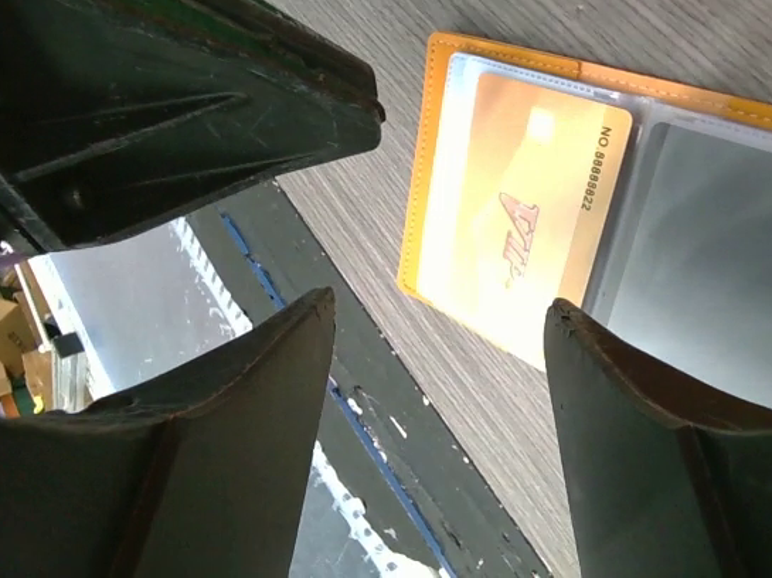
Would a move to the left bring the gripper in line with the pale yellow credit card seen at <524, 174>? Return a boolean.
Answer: false
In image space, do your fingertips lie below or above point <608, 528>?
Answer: above
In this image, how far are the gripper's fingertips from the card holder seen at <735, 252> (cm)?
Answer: 7.9 cm
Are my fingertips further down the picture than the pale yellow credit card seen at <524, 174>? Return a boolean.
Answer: true
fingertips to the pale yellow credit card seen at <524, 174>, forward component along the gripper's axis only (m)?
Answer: 0.047 m
